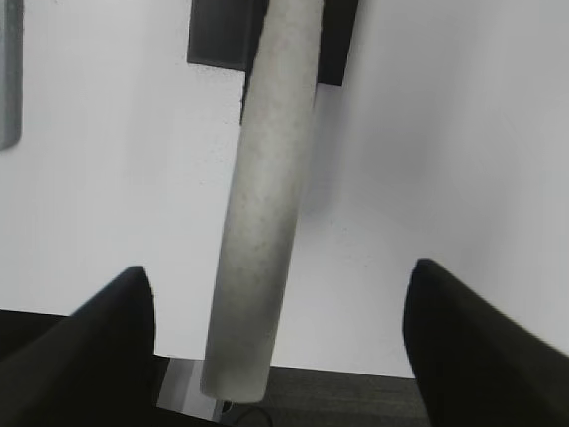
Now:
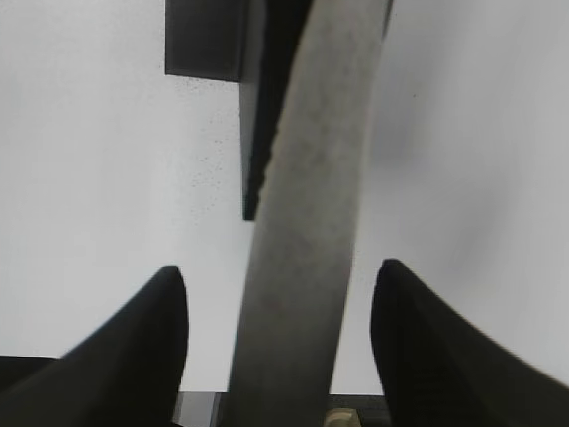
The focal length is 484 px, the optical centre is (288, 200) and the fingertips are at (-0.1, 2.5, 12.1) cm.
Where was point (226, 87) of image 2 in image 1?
[236, 76]
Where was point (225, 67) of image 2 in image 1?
[236, 58]
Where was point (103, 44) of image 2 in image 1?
[139, 35]
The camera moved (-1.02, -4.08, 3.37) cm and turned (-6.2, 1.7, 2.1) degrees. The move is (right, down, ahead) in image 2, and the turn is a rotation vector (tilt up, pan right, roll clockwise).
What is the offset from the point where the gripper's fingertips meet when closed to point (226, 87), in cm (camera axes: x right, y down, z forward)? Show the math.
In image 1: (236, 76)
Lens distortion: small
With the camera's turn undone = (236, 76) rotated by (6.2, -1.7, -2.1) degrees = (214, 20)
Disparity in y = 20 - 87 = -67 px
Pixels from centre = 20 - 200 = -180 px
Depth = (focal length × move down - pixels from centre × move ahead) / disparity = (484 × (-4.08) - (-180) × 3.37) / (-67) = (-1974.72 - (-606.6)) / (-67) = -1368.12 / (-67) = 20.4 cm
Right of the camera = (x - centre x) × depth / focal length = (226 - 288) × 20.4 / 484 = -2.6 cm
Down from the camera = (y - centre y) × depth / focal length = (87 - 200) × 20.4 / 484 = -4.8 cm
Offset = (right, down, depth) - fingertips = (-2.6, -4.8, 20.4) - (-0.1, 2.5, 12.1) = (-2.5, -7.3, 8.3) cm
Between the fingers? no
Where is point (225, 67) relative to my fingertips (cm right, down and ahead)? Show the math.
In image 1: (236, 58)
Lens distortion: small
With the camera's turn undone = (236, 58) rotated by (6.2, -1.7, -2.1) degrees = (213, 1)
Disparity in y = 1 - 67 = -66 px
Pixels from centre = 1 - 200 = -199 px
Depth = (focal length × move down - pixels from centre × move ahead) / disparity = (484 × (-4.08) - (-199) × 3.37) / (-66) = (-1974.72 - (-670.63)) / (-66) = -1304.09 / (-66) = 19.8 cm
Right of the camera = (x - centre x) × depth / focal length = (225 - 288) × 19.8 / 484 = -2.6 cm
Down from the camera = (y - centre y) × depth / focal length = (67 - 200) × 19.8 / 484 = -5.4 cm
Offset = (right, down, depth) - fingertips = (-2.6, -5.4, 19.8) - (-0.1, 2.5, 12.1) = (-2.5, -7.9, 7.7) cm
Between the fingers? no
